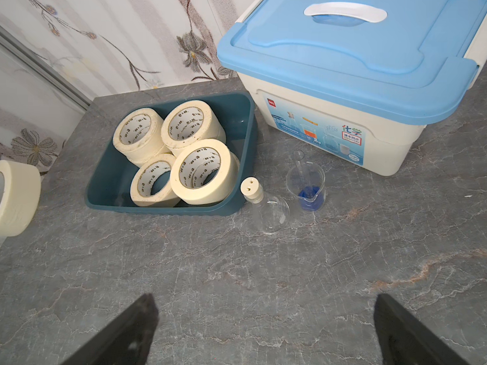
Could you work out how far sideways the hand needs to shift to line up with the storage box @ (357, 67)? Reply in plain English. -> To line the gripper up with the storage box @ (357, 67), it needs to move 10.4 centimetres right.
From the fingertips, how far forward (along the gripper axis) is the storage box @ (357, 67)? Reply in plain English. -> The approach depth from the fingertips to the storage box @ (357, 67) is about 21.7 centimetres.
